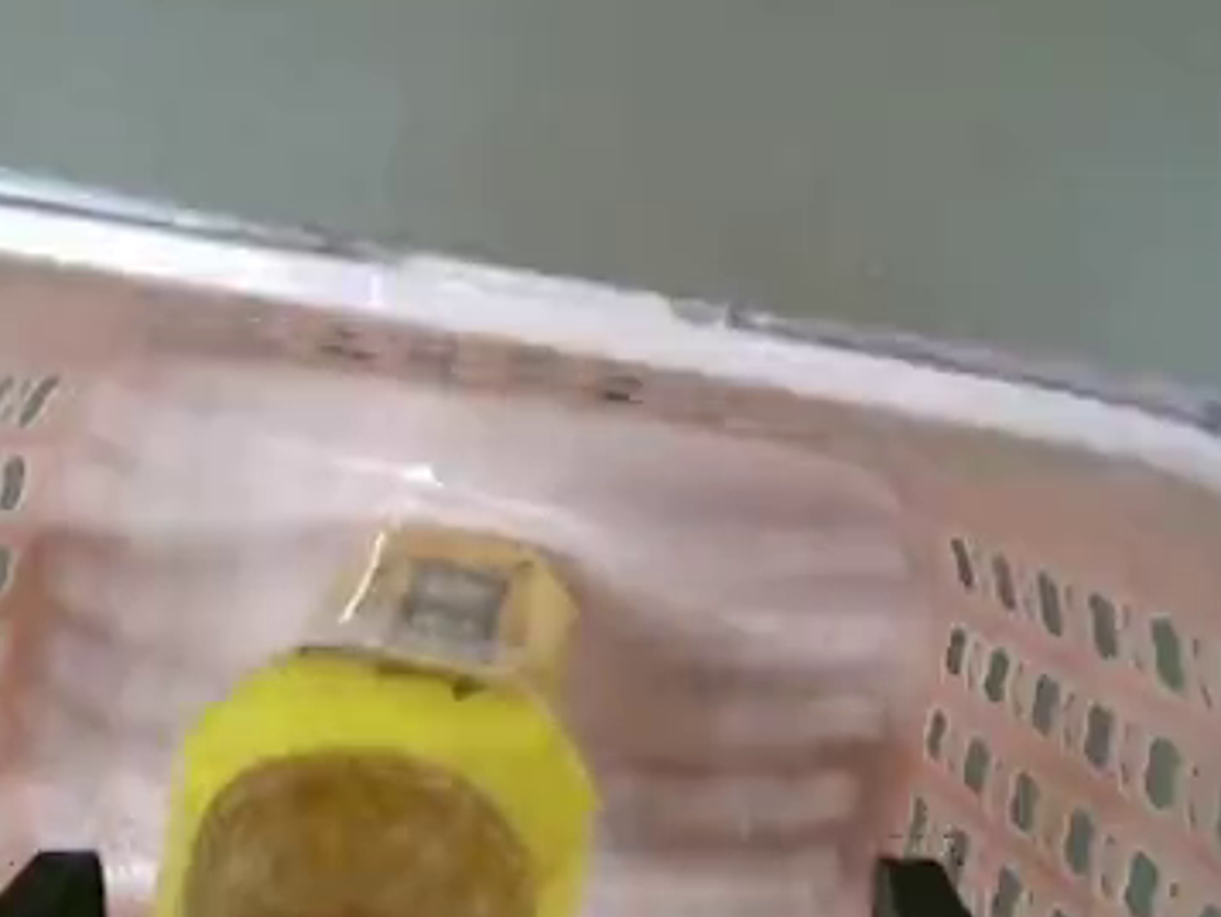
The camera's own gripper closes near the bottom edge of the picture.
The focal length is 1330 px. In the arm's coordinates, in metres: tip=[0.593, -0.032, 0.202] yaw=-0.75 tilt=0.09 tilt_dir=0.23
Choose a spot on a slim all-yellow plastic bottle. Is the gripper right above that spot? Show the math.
Slim all-yellow plastic bottle: pixel (364, 901)
Spot straight below the gripper: (499, 822)
Offset right in the image ≈ -0.016 m
Offset up in the image ≈ -0.002 m
Image right, in the arm's axes = (cos(yaw), sin(yaw)) = (cos(-0.75), sin(-0.75)) = (0.732, -0.682)
Image up, in the arm's axes = (-sin(yaw), cos(yaw)) = (0.682, 0.732)
Move = offset right × image right + offset up × image up = -0.016 × (0.732, -0.682) + (-0.002) × (0.682, 0.732) = (-0.013, 0.009) m
New position = tip + move = (0.593, -0.032) + (-0.013, 0.009) = (0.580, -0.023) m
Length of the move = √((-0.013)² + 0.009²) = 0.016 m
Lined up (within 0.02 m)? 0.016 < 0.02, so yes
